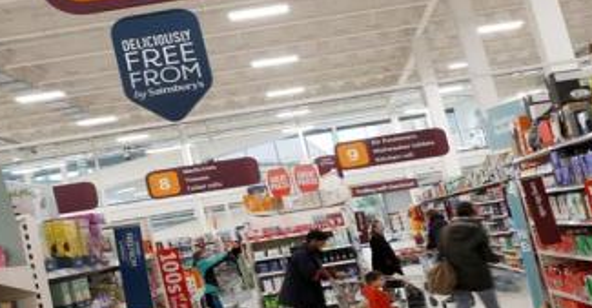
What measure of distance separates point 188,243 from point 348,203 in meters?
8.54

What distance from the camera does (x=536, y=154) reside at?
7017 mm

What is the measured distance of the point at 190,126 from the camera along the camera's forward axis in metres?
25.6

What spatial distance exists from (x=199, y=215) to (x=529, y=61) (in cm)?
1251

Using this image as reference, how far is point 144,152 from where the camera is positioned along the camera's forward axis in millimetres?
28198

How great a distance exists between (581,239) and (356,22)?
470 inches

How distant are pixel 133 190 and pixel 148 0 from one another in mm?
27228

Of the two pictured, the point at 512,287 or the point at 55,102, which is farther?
the point at 55,102

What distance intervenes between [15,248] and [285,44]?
1433 centimetres

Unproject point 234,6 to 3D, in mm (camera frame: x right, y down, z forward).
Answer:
(-1067, -2556, 13306)

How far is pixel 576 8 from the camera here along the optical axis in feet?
64.6

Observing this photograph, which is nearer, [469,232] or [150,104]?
[150,104]

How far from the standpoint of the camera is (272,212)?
13567 millimetres

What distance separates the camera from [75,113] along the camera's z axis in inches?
856

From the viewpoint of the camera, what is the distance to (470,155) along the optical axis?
2656 cm

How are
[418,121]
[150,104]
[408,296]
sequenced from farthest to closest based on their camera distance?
1. [418,121]
2. [408,296]
3. [150,104]

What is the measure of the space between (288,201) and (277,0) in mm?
3727

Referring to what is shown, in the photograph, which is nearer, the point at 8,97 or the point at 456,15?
the point at 456,15

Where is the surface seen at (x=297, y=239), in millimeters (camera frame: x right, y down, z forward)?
(35, 1369, 12365)

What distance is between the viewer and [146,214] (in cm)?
2588

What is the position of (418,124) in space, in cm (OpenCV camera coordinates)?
(489, -117, 3065)

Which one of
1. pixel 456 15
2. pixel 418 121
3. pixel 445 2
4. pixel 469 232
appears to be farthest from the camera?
pixel 418 121

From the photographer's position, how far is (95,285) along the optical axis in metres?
5.24
